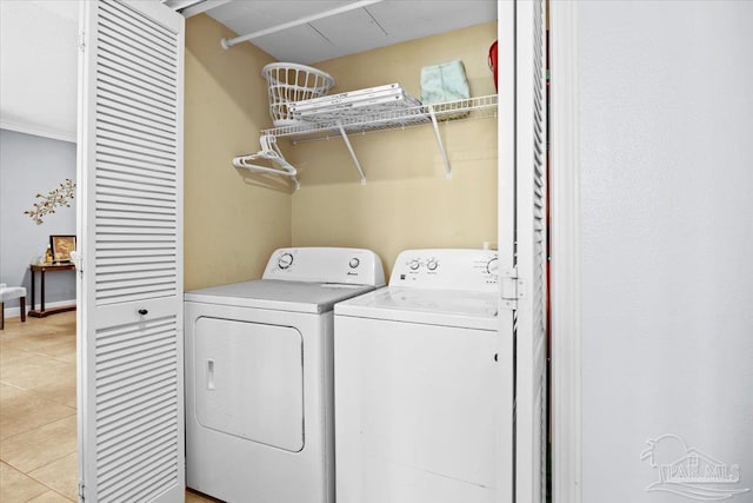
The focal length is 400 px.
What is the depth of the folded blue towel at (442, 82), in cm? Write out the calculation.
Edges: (420, 90), (468, 80)
Physical span ≈ 23.8 cm
Span in pixels = √((468 - 420)² + (90 - 80)²) = 49 px
Distance from the camera = focal length × physical span / span in pixels = 400 × 23.8 / 49 = 194.3 cm
